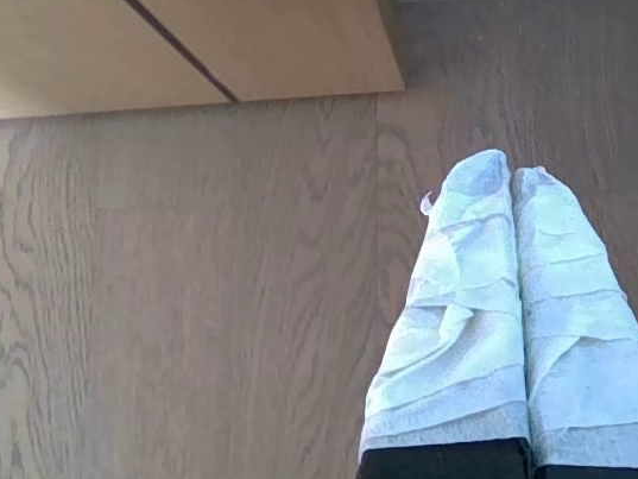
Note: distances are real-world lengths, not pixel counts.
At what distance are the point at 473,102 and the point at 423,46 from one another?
73 millimetres

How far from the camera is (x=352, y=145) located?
2.372 feet

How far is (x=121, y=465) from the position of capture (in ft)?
2.342

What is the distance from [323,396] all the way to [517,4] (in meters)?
0.403

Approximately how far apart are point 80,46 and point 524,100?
0.377 m

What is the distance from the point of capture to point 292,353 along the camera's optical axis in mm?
701

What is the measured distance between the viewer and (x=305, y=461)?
2.246ft

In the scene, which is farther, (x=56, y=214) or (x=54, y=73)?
(x=56, y=214)

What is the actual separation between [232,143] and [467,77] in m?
0.228

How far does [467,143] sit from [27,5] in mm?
370

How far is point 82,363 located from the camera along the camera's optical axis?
0.732 m

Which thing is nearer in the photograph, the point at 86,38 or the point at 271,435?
the point at 86,38

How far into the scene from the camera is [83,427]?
724 millimetres

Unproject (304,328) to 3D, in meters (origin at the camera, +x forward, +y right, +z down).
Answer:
(0.703, -0.010, 0.079)

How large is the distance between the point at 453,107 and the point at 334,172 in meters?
0.125

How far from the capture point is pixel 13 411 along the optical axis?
740mm

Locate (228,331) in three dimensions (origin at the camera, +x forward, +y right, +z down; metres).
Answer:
(0.713, -0.077, 0.081)

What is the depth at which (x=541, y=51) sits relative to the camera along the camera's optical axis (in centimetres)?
70.1

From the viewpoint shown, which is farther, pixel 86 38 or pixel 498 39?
pixel 498 39

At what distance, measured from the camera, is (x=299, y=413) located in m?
0.690

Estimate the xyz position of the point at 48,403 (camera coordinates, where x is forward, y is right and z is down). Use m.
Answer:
(0.734, -0.236, 0.145)
